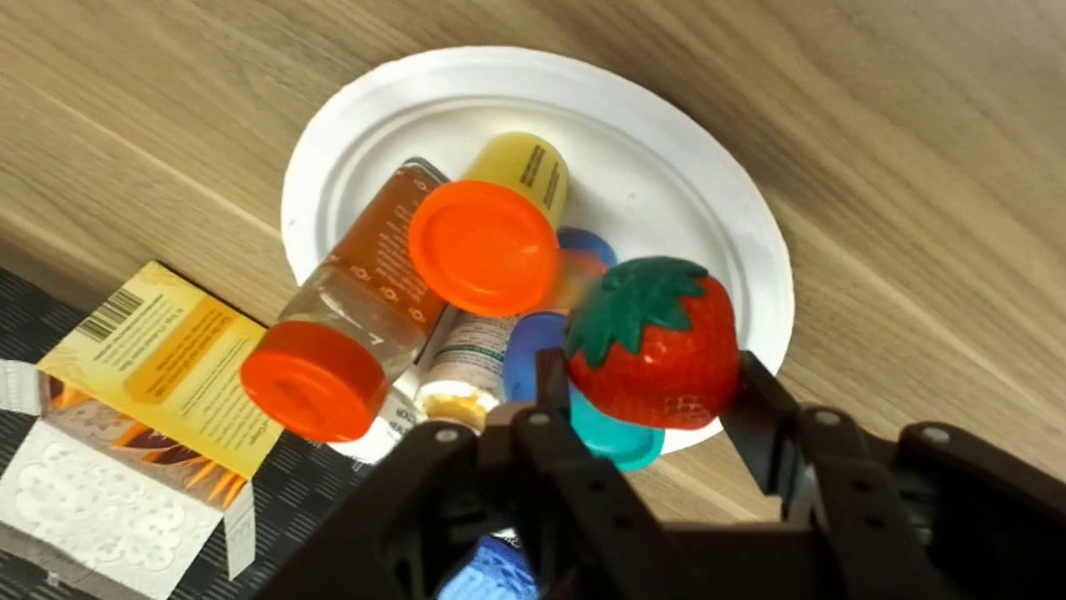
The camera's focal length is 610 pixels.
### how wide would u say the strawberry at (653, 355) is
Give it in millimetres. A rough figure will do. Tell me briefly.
44 mm

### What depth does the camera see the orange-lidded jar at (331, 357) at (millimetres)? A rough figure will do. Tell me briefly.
Around 186 mm.

